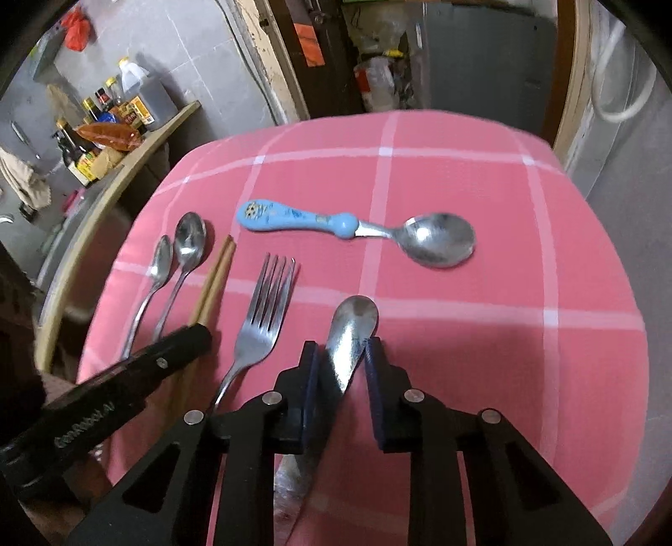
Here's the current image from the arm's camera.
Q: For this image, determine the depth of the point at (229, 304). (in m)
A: roughly 0.146 m
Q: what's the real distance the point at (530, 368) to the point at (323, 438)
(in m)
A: roughly 0.099 m
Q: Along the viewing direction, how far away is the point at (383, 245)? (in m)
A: roughly 0.132 m
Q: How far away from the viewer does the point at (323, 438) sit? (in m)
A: roughly 0.100 m
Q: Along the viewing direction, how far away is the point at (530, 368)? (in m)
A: roughly 0.087 m
